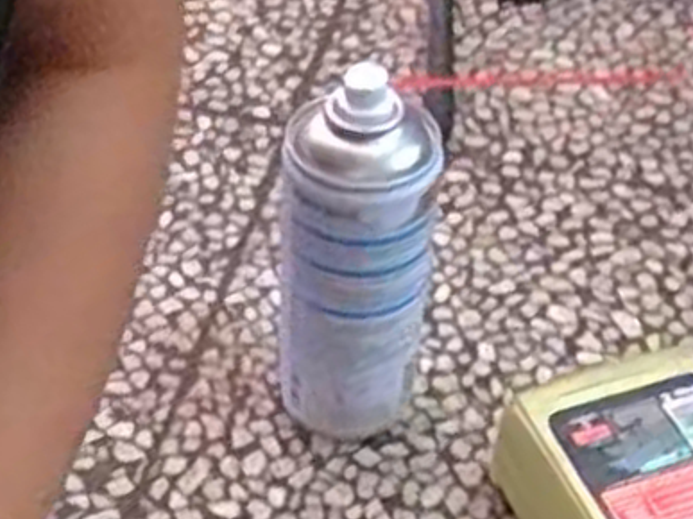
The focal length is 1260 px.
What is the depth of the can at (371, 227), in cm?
54.4
